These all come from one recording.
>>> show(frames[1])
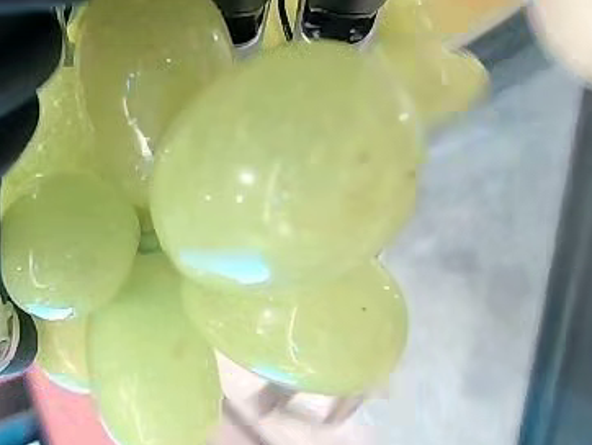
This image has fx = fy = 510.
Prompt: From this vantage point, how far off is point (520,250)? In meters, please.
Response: 0.548m

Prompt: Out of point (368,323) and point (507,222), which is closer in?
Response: point (368,323)

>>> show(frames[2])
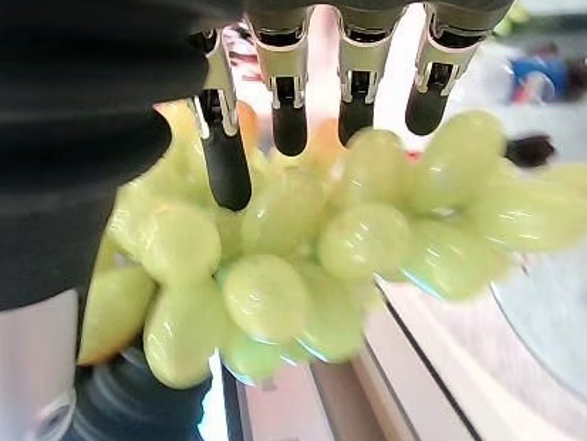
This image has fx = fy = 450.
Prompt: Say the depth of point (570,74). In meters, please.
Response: 0.545m

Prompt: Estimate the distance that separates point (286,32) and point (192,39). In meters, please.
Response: 0.055m

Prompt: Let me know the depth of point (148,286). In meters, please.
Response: 0.129m

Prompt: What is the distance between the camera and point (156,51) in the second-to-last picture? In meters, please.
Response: 0.093m

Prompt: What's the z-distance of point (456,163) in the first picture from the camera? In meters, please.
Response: 0.577m

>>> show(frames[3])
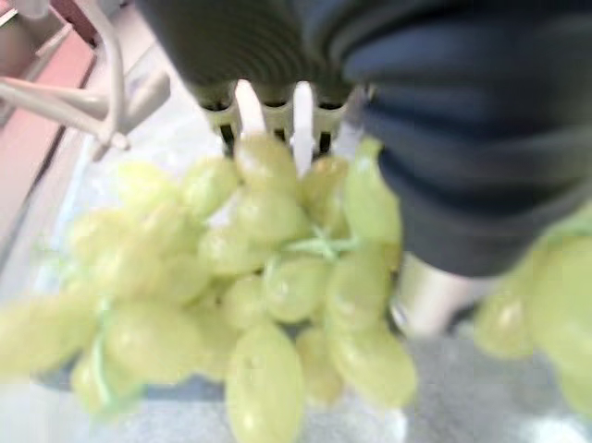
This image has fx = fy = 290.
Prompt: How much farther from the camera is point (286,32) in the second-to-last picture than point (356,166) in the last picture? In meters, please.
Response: 0.025m

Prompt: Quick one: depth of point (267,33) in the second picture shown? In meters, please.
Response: 0.121m

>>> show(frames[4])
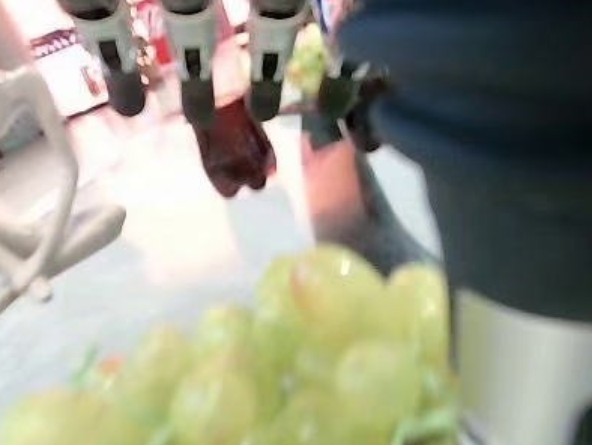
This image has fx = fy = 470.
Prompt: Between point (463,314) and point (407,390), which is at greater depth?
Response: point (407,390)

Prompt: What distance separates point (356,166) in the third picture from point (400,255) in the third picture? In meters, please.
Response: 0.032m

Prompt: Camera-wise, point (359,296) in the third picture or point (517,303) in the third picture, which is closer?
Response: point (517,303) in the third picture

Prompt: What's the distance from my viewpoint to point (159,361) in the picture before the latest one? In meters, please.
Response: 0.101m

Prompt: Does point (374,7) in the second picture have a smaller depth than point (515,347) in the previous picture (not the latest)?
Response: nope

